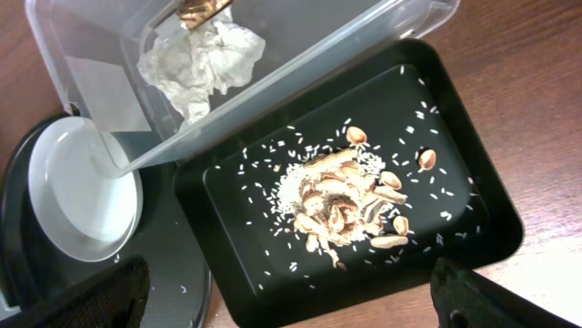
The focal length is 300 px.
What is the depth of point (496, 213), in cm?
24.8
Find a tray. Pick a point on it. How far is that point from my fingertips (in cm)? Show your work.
Where the fingertips would meet: at (287, 271), depth ~ 9.5 cm
Tray: at (396, 85), depth ~ 27.1 cm
Forward = object depth - fingertip depth = 27.1 - 9.5 = 17.6 cm
Right of the fingertips ~ 10.0 cm
Down from the fingertips ~ -10.6 cm
Total distance = sqrt(forward**2 + right**2 + down**2) = sqrt(17.6**2 + 10.0**2 + (-10.6)**2) = 22.8 cm
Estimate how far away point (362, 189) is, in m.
0.283
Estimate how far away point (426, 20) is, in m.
0.255
